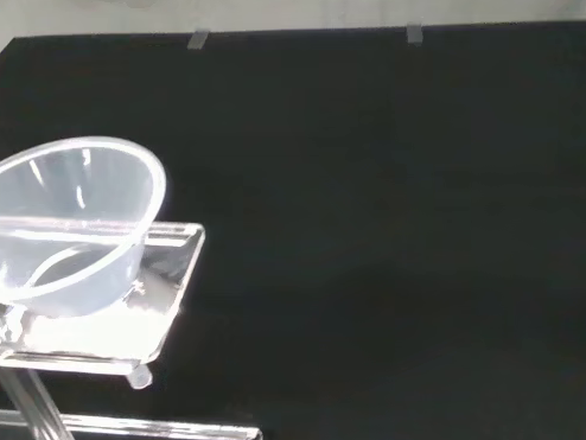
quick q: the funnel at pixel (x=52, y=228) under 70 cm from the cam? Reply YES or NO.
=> YES
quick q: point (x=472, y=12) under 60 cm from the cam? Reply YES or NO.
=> NO
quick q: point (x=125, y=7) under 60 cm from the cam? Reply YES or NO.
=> NO
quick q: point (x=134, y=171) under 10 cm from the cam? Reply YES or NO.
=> NO
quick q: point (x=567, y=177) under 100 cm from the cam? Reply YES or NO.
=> YES
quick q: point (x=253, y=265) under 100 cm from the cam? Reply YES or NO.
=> YES
